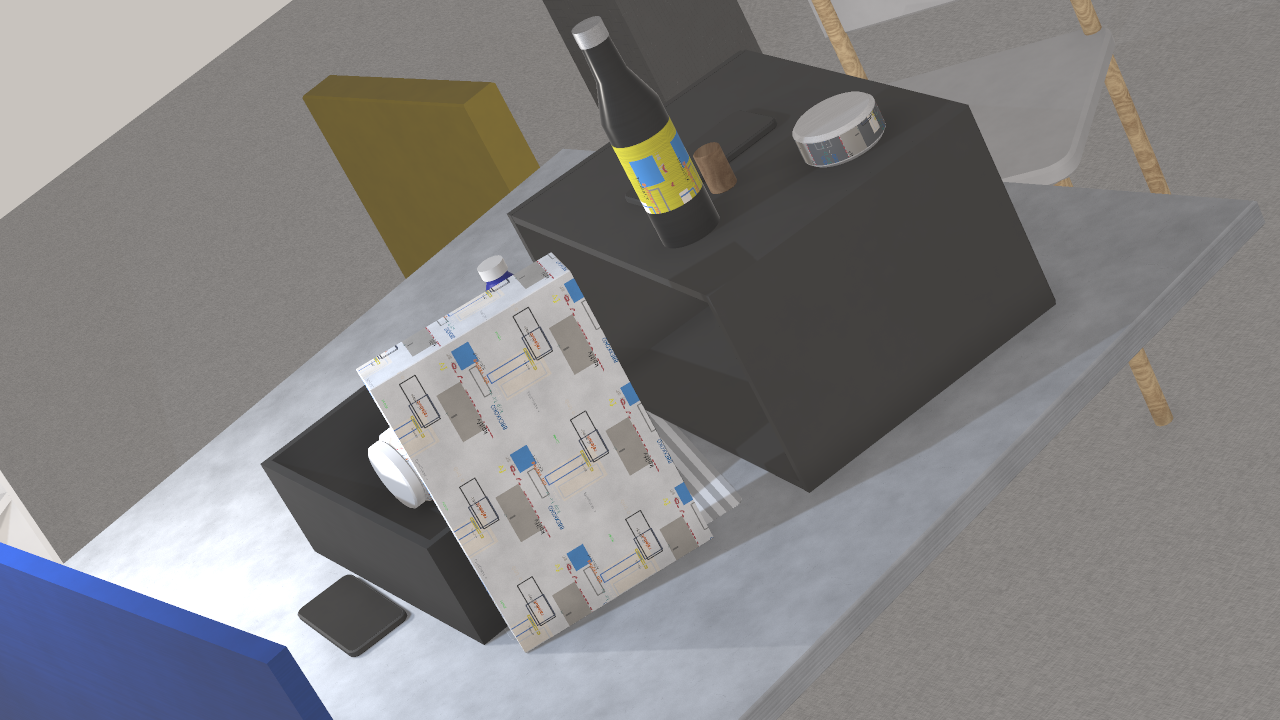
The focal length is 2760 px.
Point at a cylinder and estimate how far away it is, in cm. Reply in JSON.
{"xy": [715, 168], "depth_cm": 265.7}
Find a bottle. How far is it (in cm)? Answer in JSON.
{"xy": [646, 143], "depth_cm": 255.7}
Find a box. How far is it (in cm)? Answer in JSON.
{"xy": [537, 451], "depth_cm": 252.0}
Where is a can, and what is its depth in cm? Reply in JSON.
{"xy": [839, 129], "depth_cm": 258.8}
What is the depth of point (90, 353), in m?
6.177
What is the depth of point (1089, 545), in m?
3.868
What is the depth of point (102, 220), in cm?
689.4
